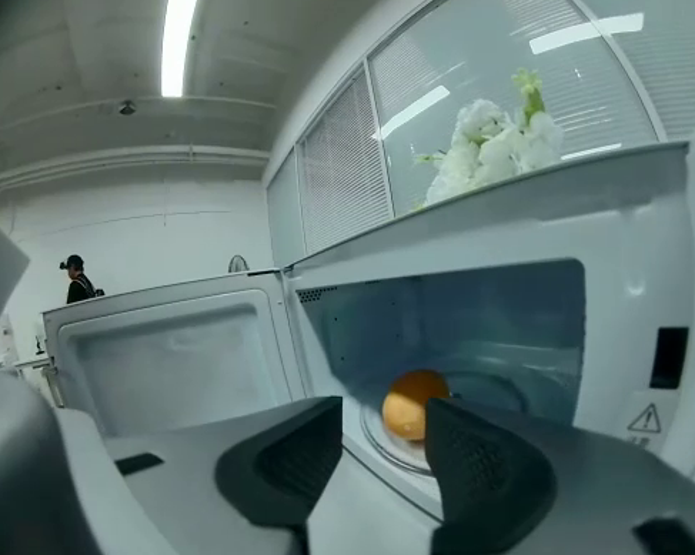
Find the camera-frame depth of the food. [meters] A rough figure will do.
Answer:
approx. 0.17 m
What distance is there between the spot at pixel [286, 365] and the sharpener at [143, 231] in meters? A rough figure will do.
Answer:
This photo doesn't show any sharpener.
